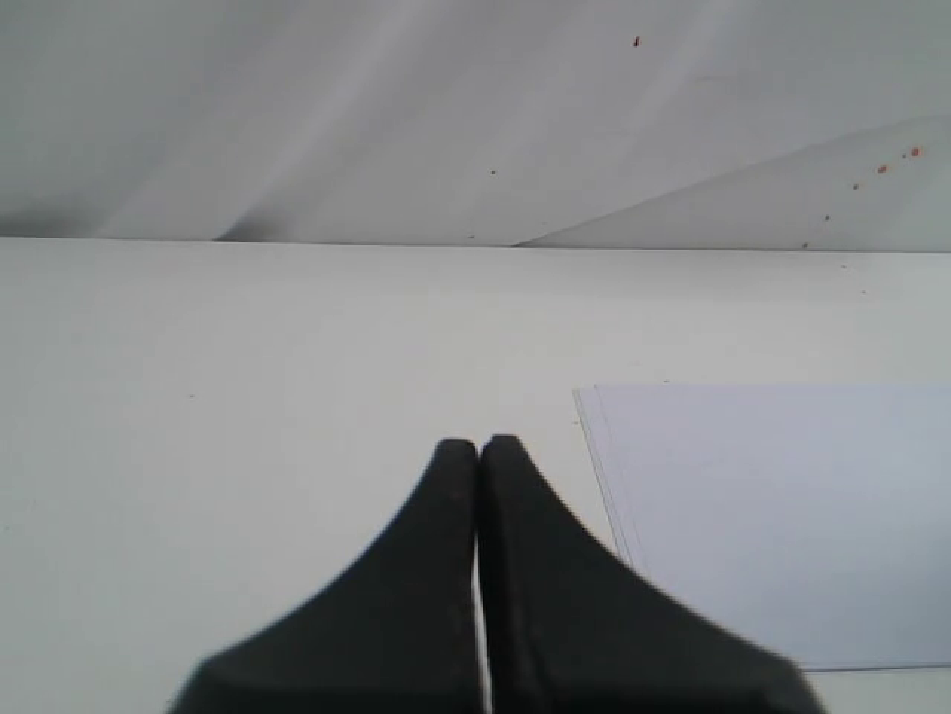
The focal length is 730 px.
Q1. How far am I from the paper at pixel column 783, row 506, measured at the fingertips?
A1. about 13.5 in

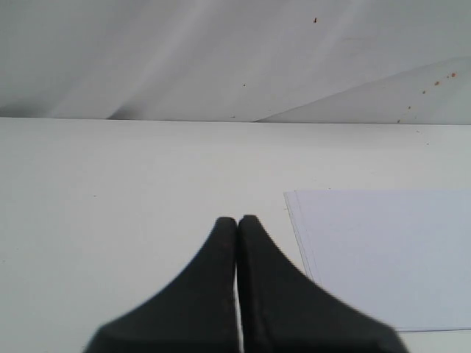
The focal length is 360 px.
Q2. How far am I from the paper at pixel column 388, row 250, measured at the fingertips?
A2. about 13.5 in

